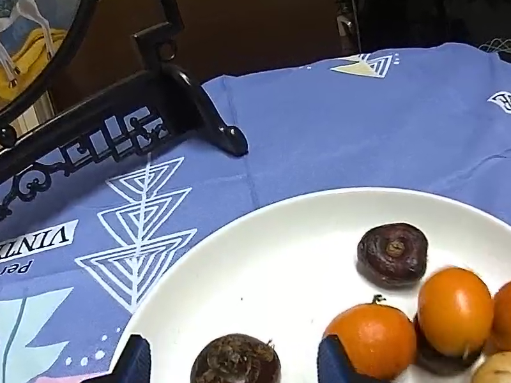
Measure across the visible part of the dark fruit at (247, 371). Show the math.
True size ≈ 4.3 cm
Opposite edges: (192, 366), (280, 375)
Apparent size = √((280 − 192)² + (375 − 366)²) = 88 px
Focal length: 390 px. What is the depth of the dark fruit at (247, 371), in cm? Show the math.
Distance from the camera = focal length × true size / apparent size = 390 × 4.3 / 88 = 19.1 cm
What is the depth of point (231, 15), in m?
0.917
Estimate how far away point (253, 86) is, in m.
0.487
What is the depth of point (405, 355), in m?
0.159
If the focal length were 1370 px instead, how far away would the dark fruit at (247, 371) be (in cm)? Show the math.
Distance from the camera = focal length × true size / apparent size = 1370 × 4.3 / 88 = 66.9 cm
